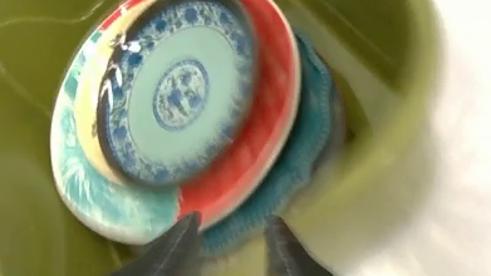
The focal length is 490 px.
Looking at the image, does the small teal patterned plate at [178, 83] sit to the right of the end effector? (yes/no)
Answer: no
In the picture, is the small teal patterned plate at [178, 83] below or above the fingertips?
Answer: above
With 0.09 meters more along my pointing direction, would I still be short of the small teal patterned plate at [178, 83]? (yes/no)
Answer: yes
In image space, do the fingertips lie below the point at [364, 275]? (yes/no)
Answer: no
